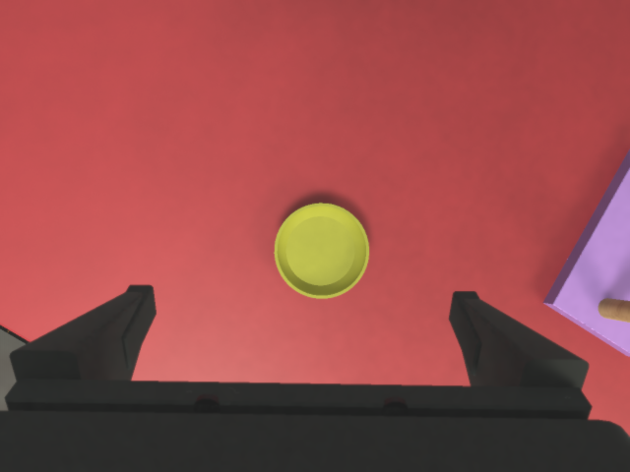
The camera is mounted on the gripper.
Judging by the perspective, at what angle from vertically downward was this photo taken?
6 degrees.

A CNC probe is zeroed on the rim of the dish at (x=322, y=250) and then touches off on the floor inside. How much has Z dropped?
0.9 cm.

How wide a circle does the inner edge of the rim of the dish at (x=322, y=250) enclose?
6.3 cm.

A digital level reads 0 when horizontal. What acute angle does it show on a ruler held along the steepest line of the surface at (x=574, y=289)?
0 degrees.

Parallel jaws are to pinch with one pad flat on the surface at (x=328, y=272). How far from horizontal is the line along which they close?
90 degrees.

